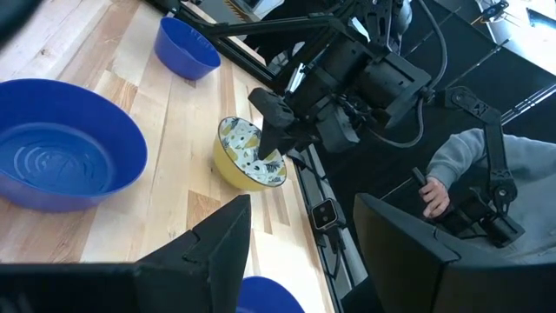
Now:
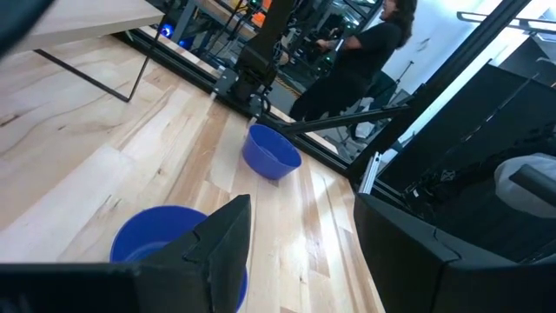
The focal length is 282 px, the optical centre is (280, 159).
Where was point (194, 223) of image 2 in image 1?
[86, 103]
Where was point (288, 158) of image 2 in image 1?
[206, 58]
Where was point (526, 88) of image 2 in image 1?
[448, 21]
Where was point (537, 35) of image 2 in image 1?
out of view
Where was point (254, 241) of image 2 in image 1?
[165, 133]
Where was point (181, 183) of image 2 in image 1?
[74, 68]
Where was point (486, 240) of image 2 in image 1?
[394, 158]
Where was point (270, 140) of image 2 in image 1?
[188, 38]
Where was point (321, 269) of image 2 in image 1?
hidden
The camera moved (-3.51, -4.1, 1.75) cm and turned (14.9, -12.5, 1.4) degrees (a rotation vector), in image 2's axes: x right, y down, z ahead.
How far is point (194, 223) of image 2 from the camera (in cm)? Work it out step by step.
Same point in image 1: (86, 103)
Lens distortion: small
Without the rotation = (86, 103) rotated by (-14.9, 12.5, -1.4) degrees = (168, 183)
Parallax in y = 183 − 223 = -40 px
Pixels from centre = 183 − 159 = 24 px
Depth = (focal length × move down − pixels from centre × move ahead) ÷ parallax = (282 × (-4.1) − 24 × 1.75) ÷ (-40) = (-1156.2 − 42) ÷ (-40) = -1198.2 ÷ (-40) = 30.0 cm
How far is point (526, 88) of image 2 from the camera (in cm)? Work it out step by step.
Same point in image 1: (448, 21)
Lens distortion: small
Without the rotation = (448, 21) rotated by (-14.9, 12.5, -1.4) degrees = (519, 84)
Parallax in x = 519 − 526 = -7 px, too small to triangulate
Depth by eye ≈ 222.0 cm
